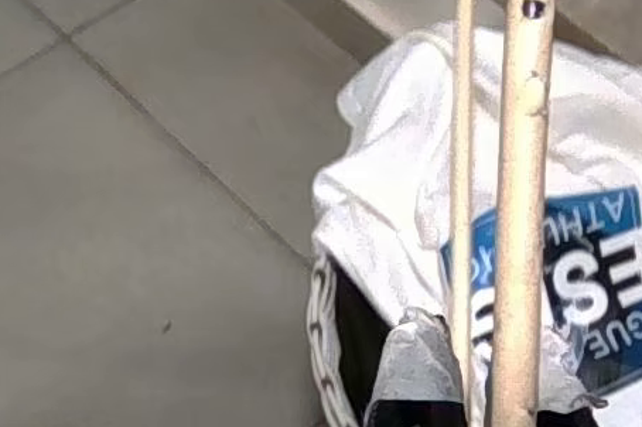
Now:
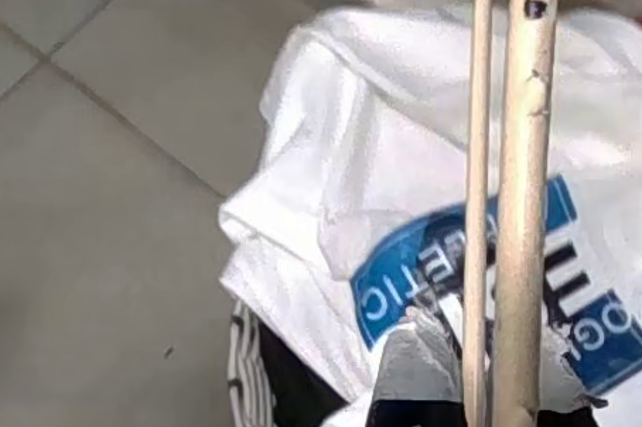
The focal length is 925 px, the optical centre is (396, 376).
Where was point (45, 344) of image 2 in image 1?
[38, 302]
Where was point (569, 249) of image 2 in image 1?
[630, 251]
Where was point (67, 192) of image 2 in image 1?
[76, 164]
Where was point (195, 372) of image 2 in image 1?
[190, 349]
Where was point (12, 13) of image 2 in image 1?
out of view
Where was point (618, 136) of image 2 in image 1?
out of view
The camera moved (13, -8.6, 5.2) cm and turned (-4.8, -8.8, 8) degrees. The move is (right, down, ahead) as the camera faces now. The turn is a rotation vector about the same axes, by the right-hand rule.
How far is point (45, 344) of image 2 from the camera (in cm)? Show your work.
In image 1: (38, 302)
Lens distortion: small
Corrected for the turn = (38, 302) rotated by (4.8, 8.8, -8) degrees = (179, 268)
Shift in x = 179 - 45 = 134 px
Pixels from centre = 179 - 396 = -217 px
Depth = (focal length * move right - pixels from centre * move ahead) / shift = (925 * 13 - (-217) * 5.2) / 134 = (12025 - (-1128.4)) / 134 = 13153.4 / 134 = 98.2 cm
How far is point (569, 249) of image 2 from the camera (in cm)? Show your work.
In image 1: (630, 251)
Lens distortion: small
Corrected for the turn = (630, 251) rotated by (4.8, 8.8, -8) degrees = (766, 118)
Shift in x = 766 - 569 = 197 px
Pixels from centre = 766 - 396 = 370 px
Depth = (focal length * move right - pixels from centre * move ahead) / shift = (925 * 13 - 370 * 5.2) / 197 = (12025 - 1924) / 197 = 10101 / 197 = 51.3 cm
